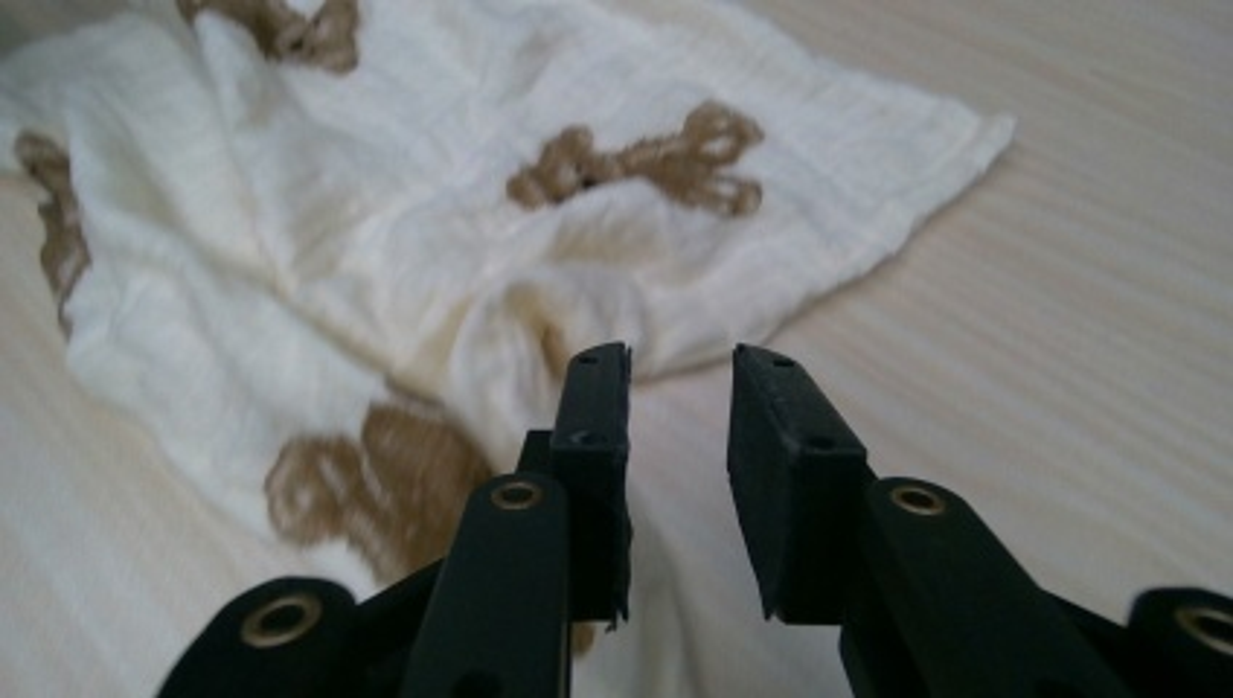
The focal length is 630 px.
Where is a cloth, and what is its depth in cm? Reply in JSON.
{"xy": [324, 263], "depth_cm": 17.9}
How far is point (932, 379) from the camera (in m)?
0.165
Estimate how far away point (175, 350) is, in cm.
16.2
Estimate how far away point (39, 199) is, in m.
0.193
